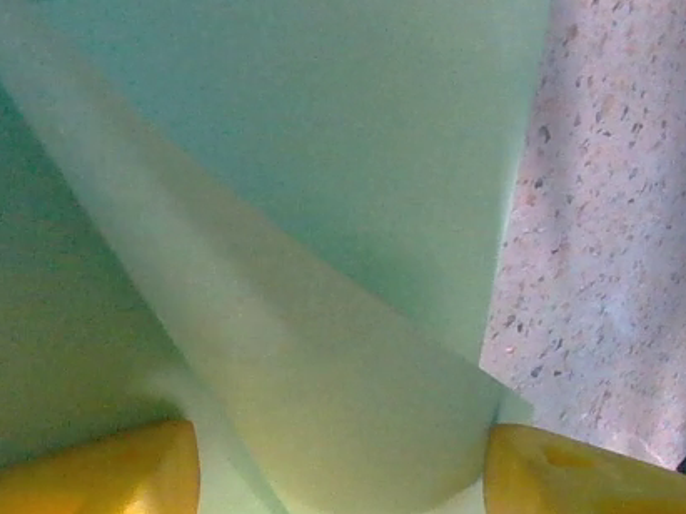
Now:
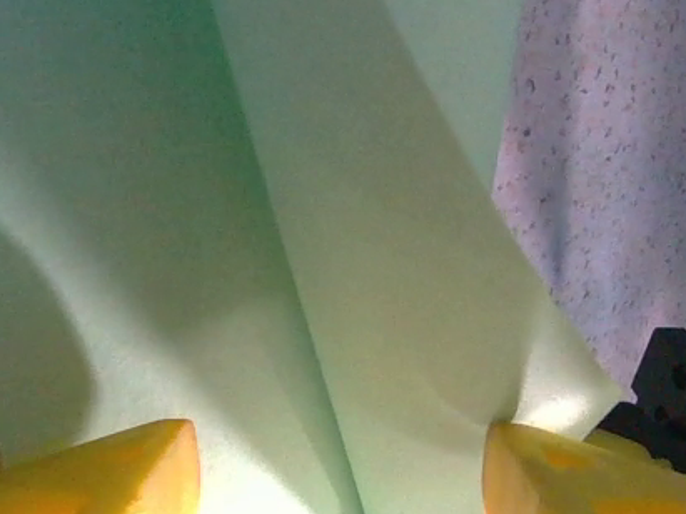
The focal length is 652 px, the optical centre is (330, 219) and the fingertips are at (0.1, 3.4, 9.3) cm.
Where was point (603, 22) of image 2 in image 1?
[632, 58]
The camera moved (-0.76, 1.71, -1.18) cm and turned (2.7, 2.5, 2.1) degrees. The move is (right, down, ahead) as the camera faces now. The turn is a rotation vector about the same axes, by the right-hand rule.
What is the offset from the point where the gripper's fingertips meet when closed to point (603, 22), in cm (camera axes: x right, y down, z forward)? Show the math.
Match in image 1: (632, 58)
Lens distortion: small
With the camera's turn undone = (632, 58) rotated by (-2.7, -2.5, -2.1) degrees = (590, 83)
Parallax in y = 83 - 22 = 61 px
Pixels from centre = 83 - 219 = -136 px
Depth = (focal length × move down - pixels from centre × move ahead) / parallax = (652 × 1.71 - (-136) × (-1.18)) / 61 = (1114.92 - 160.48) / 61 = 954.44 / 61 = 15.6 cm
Right of the camera = (x - centre x) × depth / focal length = (603 - 330) × 15.6 / 652 = 6.5 cm
Down from the camera = (y - centre y) × depth / focal length = (22 - 219) × 15.6 / 652 = -4.7 cm
From the fingertips = (right, down, depth) - fingertips = (6.5, -4.7, 15.6) - (0.1, 3.4, 9.3) = (6.4, -8.1, 6.3) cm
Between the fingers? no
